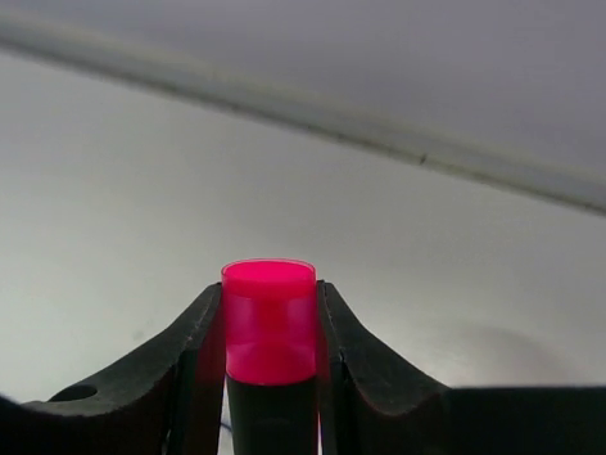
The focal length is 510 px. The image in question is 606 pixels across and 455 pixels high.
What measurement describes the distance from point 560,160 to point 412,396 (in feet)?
1.271

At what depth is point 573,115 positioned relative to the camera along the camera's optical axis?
35.8 cm

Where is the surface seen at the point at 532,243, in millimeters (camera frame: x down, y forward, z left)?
(12, 375, -168)

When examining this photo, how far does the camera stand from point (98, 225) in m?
0.374

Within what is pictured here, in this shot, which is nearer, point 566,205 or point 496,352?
point 496,352

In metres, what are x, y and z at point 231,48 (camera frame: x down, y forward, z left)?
(-0.146, 0.413, 0.058)

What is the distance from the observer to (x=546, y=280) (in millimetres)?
365

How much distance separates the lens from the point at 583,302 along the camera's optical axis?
1.181ft

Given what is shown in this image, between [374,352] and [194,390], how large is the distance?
33 millimetres

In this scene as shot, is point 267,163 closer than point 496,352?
No

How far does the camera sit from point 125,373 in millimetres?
83

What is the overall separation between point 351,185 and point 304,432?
262 millimetres

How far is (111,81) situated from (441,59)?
0.265 meters

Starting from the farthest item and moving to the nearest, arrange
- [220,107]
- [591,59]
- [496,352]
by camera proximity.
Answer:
1. [220,107]
2. [496,352]
3. [591,59]

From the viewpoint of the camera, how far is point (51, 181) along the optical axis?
38.7 cm

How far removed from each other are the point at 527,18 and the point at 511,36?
16 millimetres

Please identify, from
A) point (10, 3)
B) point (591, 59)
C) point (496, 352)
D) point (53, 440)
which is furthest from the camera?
point (10, 3)

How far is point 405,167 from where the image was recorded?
15.56 inches

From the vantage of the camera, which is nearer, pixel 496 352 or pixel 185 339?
pixel 185 339

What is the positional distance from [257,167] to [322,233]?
0.073 meters

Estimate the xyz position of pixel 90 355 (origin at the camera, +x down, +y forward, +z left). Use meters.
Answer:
(0.087, 0.341, 0.145)

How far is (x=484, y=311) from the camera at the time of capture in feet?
1.170

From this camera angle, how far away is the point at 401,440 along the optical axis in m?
0.044
